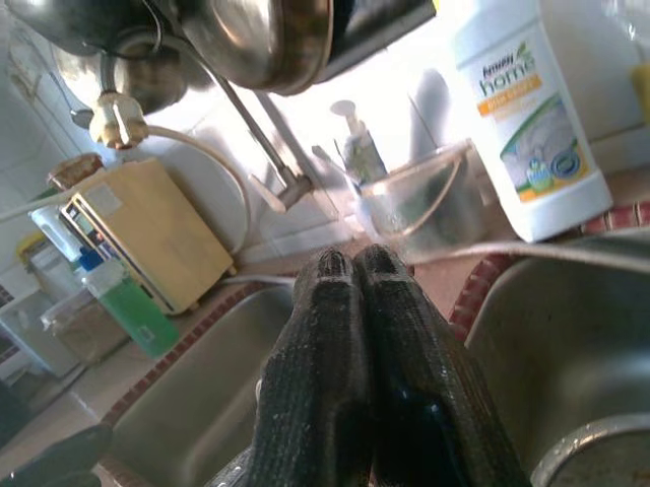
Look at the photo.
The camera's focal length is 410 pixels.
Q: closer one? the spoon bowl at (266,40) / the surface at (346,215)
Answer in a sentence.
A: For the spoon bowl at (266,40) versus the surface at (346,215), closer to the camera is the spoon bowl at (266,40).
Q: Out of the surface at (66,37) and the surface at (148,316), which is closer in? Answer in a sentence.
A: Weighing the surface at (66,37) against the surface at (148,316) for camera distance, the nearer is the surface at (66,37).
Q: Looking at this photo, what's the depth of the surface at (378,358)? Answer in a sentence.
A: The depth of the surface at (378,358) is 2.5in.
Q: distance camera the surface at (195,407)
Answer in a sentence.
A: Seen from the camera, the surface at (195,407) lies at a depth of 25.2in.
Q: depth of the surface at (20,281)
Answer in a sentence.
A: From where the picture was taken, the surface at (20,281) is about 41.0in away.
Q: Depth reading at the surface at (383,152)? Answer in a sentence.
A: Measured from the camera, the surface at (383,152) is 19.9in away.
